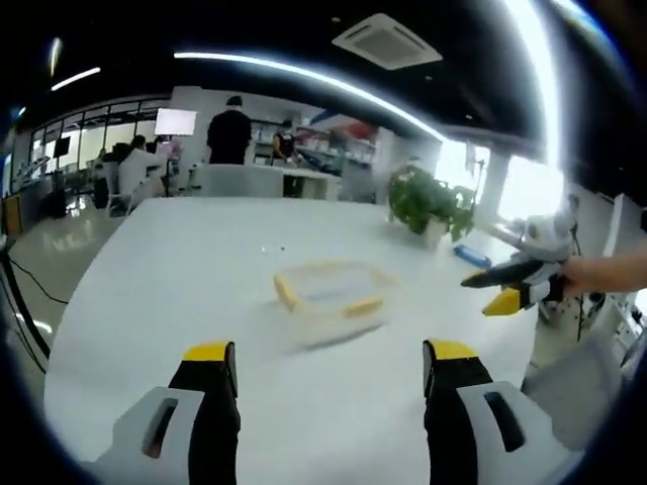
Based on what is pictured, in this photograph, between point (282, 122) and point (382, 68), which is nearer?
point (382, 68)

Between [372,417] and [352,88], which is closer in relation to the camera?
[372,417]

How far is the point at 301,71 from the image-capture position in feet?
8.919

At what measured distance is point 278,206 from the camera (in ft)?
3.044

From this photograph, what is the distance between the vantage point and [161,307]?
242 mm

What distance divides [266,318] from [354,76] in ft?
13.170

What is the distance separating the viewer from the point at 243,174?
3.151 feet

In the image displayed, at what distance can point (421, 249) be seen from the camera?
2.455ft

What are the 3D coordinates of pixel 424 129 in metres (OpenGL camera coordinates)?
(2.478, 2.973, -4.660)

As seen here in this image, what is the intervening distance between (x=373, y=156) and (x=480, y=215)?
303.5 centimetres

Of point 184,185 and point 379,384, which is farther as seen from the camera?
point 184,185

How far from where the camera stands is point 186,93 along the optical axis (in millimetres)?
2839

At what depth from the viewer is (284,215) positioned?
0.802 m

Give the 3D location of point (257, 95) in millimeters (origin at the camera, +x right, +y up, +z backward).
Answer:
(-1615, 3298, -3754)

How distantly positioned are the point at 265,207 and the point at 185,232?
1.359 feet

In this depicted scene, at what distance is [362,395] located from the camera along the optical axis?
0.656 ft

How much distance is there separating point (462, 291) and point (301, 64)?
382.9cm

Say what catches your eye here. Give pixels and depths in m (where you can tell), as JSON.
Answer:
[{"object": "tabletop", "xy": [183, 284], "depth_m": 0.308}, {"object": "clear container", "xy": [329, 296]}]
